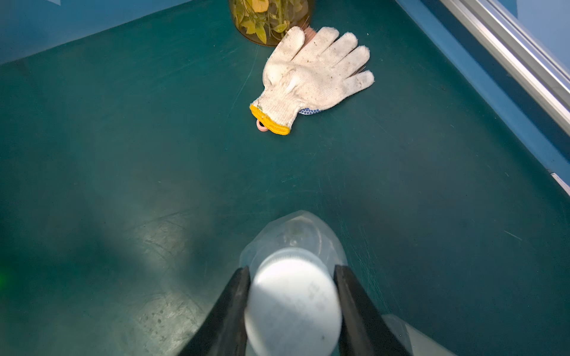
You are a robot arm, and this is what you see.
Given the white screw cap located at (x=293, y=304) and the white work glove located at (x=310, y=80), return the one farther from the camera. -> The white work glove.
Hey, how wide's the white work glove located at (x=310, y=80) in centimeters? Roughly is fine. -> 13 cm.
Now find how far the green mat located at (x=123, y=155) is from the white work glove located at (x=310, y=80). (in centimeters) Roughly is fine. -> 28 cm.
